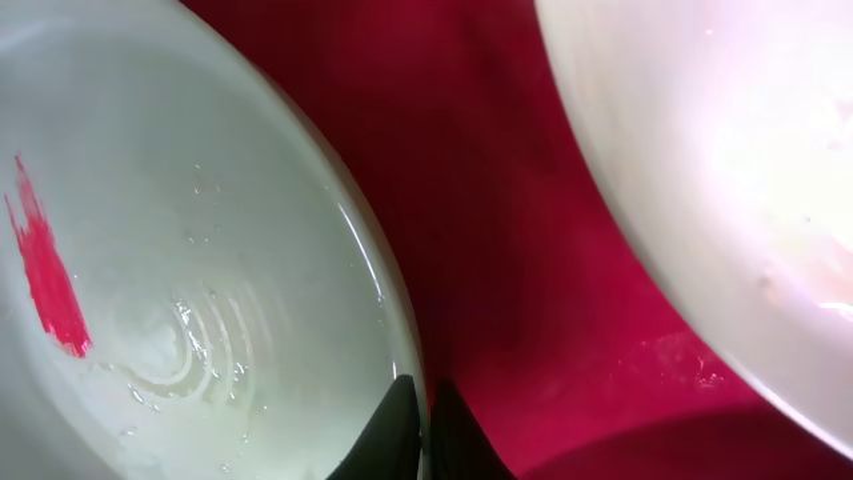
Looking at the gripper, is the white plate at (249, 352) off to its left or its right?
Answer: left
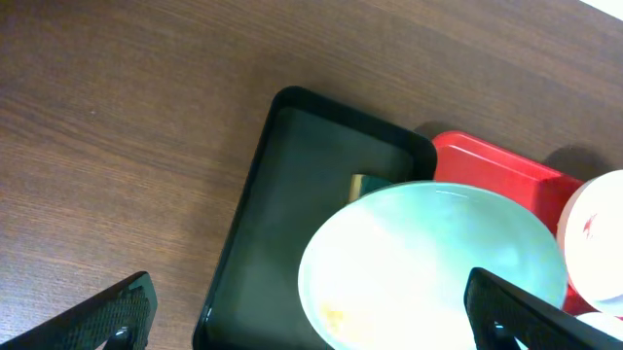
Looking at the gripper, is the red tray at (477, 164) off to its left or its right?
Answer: right
